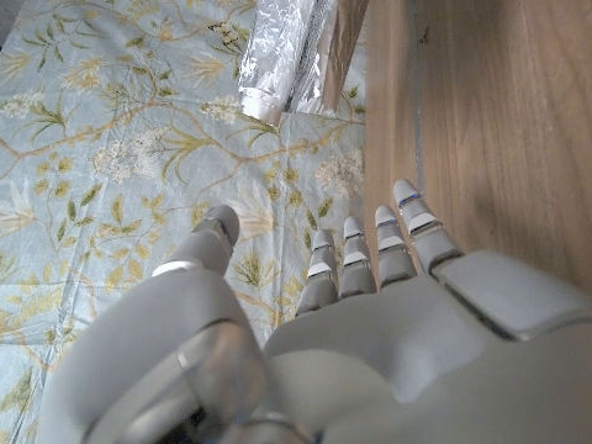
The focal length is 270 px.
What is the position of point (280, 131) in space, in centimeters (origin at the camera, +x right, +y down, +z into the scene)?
(-3.1, -18.1, 60.7)

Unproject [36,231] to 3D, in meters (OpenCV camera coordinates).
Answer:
(-0.454, 0.016, 0.516)

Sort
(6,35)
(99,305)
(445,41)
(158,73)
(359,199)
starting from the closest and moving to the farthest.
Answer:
(445,41) → (99,305) → (359,199) → (158,73) → (6,35)

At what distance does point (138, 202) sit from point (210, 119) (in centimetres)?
21.7

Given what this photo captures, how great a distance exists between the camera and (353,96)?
25.90 inches

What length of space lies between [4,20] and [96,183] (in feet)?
1.966

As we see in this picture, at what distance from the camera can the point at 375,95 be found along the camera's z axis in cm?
54.6

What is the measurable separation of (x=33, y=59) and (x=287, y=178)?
64.5cm

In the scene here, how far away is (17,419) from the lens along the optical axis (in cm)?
41.0

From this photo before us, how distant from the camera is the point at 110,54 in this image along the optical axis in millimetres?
674

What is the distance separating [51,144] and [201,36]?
399 millimetres

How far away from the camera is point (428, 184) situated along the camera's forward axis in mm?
293

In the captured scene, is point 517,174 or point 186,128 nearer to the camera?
point 517,174

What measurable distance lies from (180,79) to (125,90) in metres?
0.116

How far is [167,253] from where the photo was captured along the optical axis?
19.34 inches

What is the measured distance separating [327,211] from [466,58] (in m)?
0.351

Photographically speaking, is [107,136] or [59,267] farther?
[107,136]

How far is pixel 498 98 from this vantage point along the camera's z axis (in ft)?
0.634

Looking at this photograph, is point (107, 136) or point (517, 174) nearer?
point (517, 174)

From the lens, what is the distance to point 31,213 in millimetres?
530

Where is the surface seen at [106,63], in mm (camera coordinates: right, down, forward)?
(-427, -330, 663)

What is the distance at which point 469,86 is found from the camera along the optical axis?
0.230m

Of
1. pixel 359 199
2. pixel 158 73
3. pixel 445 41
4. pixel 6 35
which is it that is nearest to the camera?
pixel 445 41
